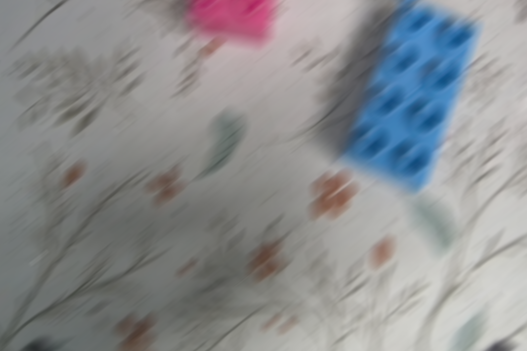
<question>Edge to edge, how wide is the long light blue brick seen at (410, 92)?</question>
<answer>1.2 in</answer>
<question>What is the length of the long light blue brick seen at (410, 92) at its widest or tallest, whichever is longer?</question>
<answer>2.5 in</answer>
